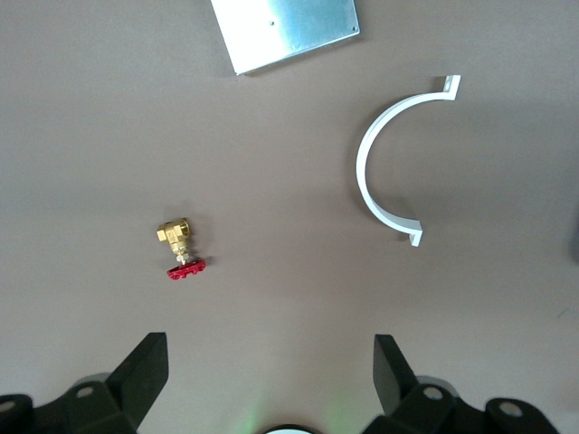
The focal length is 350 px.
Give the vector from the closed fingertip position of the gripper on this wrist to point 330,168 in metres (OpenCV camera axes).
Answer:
(0.057, -0.126, 0.266)

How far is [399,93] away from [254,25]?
0.173 metres

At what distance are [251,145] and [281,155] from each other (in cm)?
3.9

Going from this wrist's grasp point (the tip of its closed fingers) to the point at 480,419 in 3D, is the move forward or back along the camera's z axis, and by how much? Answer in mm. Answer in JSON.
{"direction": "back", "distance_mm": 65}

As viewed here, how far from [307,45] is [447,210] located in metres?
0.261

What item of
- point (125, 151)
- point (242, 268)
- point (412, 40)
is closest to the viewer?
point (412, 40)

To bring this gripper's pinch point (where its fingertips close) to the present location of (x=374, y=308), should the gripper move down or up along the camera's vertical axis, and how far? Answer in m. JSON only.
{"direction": "down", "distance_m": 0.065}

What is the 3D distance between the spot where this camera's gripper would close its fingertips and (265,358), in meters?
0.418

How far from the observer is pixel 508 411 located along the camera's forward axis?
0.094m

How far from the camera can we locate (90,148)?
436 mm

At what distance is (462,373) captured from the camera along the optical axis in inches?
21.39

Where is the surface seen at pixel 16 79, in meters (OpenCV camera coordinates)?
(-0.323, -0.166, 0.408)

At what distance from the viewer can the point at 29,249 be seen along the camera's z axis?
0.496m

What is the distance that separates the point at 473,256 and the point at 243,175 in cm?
32.1

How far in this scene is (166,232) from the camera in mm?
454

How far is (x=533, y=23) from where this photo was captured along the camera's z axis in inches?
14.23

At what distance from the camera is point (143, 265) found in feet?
1.632

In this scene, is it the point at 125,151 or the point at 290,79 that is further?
the point at 125,151

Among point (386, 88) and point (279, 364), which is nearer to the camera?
point (386, 88)

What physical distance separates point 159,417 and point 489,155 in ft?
2.181

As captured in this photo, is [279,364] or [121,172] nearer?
[121,172]

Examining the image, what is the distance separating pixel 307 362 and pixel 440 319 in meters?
0.211

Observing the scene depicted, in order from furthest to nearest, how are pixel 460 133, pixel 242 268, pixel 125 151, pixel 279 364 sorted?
pixel 279 364 → pixel 242 268 → pixel 125 151 → pixel 460 133

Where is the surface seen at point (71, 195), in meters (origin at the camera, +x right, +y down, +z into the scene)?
(-0.292, -0.033, 0.461)

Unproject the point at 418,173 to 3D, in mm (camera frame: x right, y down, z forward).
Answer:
(154, -58, 427)

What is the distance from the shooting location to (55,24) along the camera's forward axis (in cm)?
38.4

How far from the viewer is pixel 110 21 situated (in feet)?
1.247
